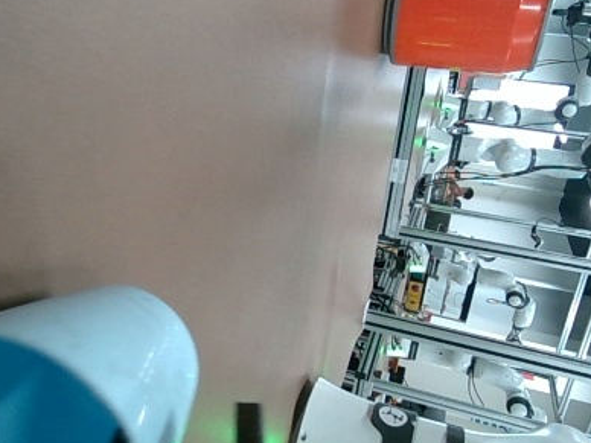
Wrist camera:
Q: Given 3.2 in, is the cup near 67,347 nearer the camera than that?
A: No
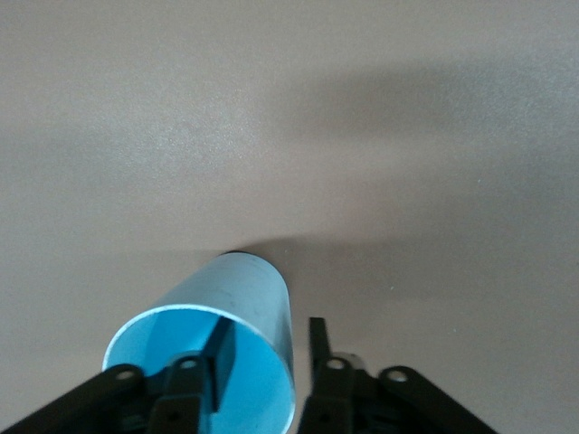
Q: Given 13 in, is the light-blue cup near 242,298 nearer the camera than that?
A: Yes
